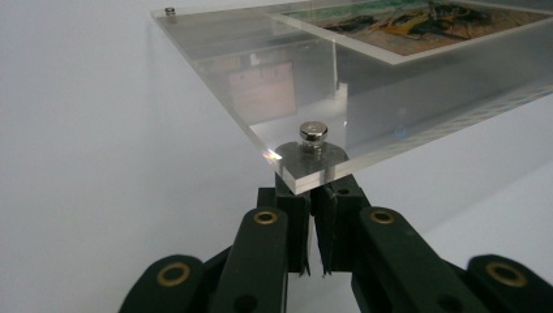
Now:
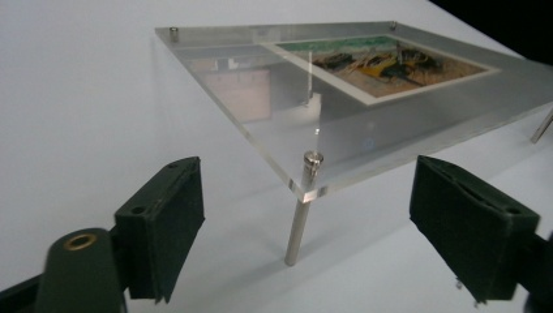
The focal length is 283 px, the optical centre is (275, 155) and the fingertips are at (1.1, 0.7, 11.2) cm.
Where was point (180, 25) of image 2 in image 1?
[178, 7]
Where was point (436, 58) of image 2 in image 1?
[480, 10]
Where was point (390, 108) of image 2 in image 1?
[426, 69]
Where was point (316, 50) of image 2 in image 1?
[329, 15]
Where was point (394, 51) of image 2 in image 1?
[426, 8]
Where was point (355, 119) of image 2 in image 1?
[382, 91]
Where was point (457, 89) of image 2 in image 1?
[513, 40]
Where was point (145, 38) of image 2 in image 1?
[141, 24]
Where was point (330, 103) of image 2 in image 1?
[344, 66]
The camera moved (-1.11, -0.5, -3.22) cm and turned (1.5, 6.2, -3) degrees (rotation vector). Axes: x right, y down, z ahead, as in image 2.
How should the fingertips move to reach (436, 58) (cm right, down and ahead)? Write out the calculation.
In image 1: (480, 10)
Lens distortion: small
Without the rotation = (480, 10) rotated by (-1.5, -6.2, 3) degrees = (441, 38)
Disparity in y = 38 - 58 = -20 px
Pixels from centre = 38 - 155 = -117 px
Depth = (focal length * move down - pixels from centre * move ahead) / disparity = (283 * (-0.5) - (-117) * (-3.22)) / (-20) = (-141.5 - 376.74) / (-20) = -518.24 / (-20) = 25.9 cm
Right of the camera ≈ 14.9 cm
Down from the camera ≈ -9.0 cm
From the fingertips = (right, down, depth) - fingertips = (14.9, -9.0, 25.9) - (1.1, 0.7, 11.2) = (13.8, -9.7, 14.7) cm
Between the fingers? no
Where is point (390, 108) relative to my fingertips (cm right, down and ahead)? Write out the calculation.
In image 1: (426, 69)
Lens distortion: small
Without the rotation = (426, 69) rotated by (-1.5, -6.2, 3) degrees = (392, 88)
Disparity in y = 88 - 108 = -20 px
Pixels from centre = 88 - 155 = -67 px
Depth = (focal length * move down - pixels from centre * move ahead) / disparity = (283 * (-0.5) - (-67) * (-3.22)) / (-20) = (-141.5 - 215.74) / (-20) = -357.24 / (-20) = 17.9 cm
Right of the camera = (x - centre x) * depth / focal length = (390 - 275) * 17.9 / 283 = 7.3 cm
Down from the camera = (y - centre y) * depth / focal length = (108 - 155) * 17.9 / 283 = -3.0 cm
From the fingertips = (right, down, depth) - fingertips = (7.3, -3.0, 17.9) - (1.1, 0.7, 11.2) = (6.2, -3.7, 6.7) cm
Between the fingers? no
